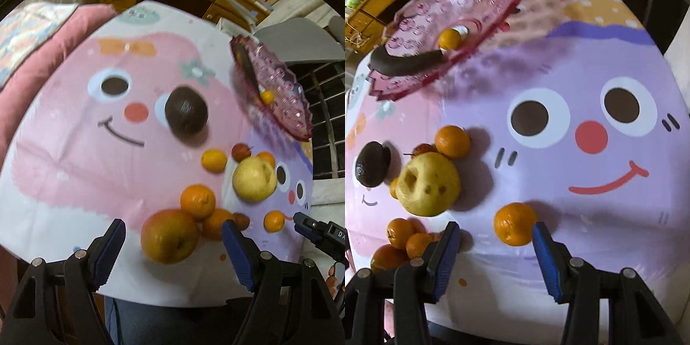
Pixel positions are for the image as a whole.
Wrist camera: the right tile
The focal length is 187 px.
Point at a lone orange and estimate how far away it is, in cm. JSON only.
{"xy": [515, 223], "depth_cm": 15.7}
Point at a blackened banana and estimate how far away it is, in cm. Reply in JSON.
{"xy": [403, 61], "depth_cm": 20.7}
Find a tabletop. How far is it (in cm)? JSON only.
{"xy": [602, 241], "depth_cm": 15.2}
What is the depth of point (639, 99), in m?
0.138
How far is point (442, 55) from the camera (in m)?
0.228
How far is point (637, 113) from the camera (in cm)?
14.1
